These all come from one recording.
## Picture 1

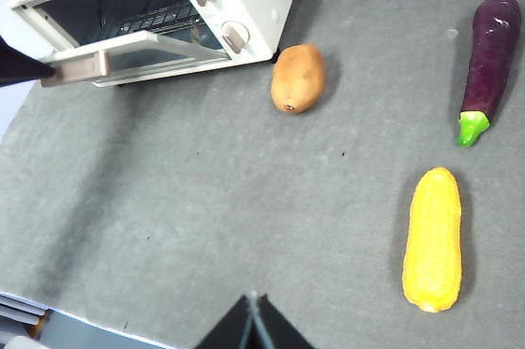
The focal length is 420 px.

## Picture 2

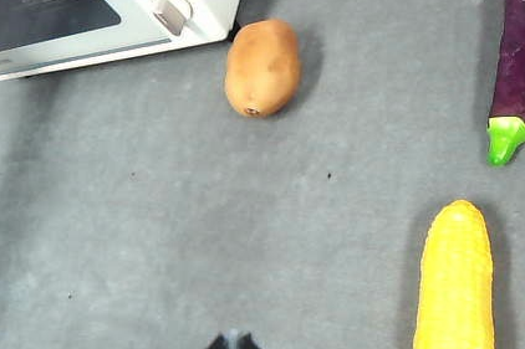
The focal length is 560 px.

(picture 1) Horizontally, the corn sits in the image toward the right.
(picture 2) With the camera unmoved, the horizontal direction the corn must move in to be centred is left.
